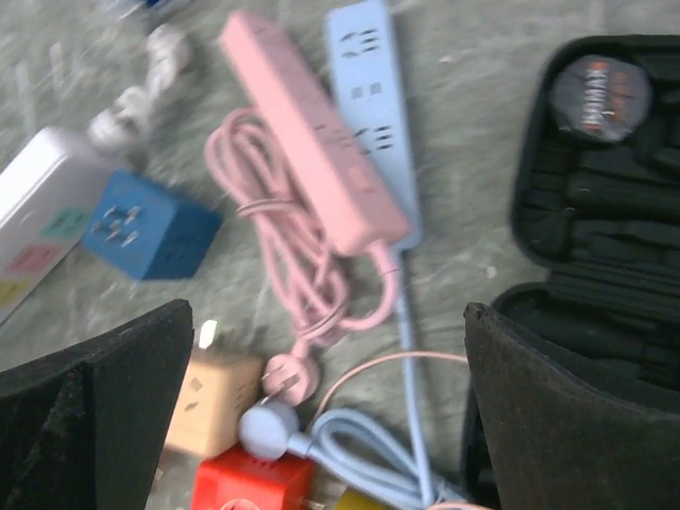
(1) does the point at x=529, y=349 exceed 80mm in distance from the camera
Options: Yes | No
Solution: Yes
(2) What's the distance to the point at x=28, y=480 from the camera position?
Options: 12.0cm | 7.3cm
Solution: 7.3cm
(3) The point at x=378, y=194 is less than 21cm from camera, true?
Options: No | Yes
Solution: No
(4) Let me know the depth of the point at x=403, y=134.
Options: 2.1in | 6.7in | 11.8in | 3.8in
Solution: 11.8in
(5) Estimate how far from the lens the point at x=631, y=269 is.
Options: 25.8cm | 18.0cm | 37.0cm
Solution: 25.8cm
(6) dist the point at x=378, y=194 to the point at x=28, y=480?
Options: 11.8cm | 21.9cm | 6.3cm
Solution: 21.9cm
